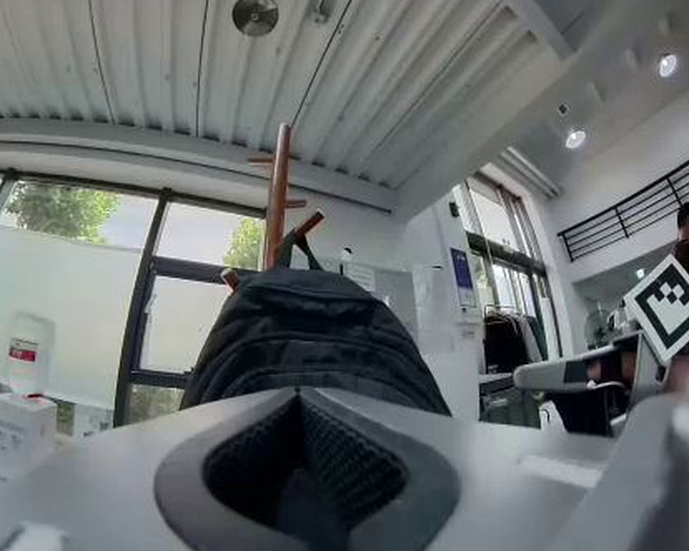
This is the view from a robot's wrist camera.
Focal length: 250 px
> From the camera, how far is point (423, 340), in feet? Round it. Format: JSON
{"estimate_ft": 6}
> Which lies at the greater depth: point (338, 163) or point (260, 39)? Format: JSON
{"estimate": "point (338, 163)"}
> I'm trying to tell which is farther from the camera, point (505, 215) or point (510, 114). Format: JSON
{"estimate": "point (505, 215)"}
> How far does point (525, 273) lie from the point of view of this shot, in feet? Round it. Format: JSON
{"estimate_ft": 15}
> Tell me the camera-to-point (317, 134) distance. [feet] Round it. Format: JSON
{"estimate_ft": 6}
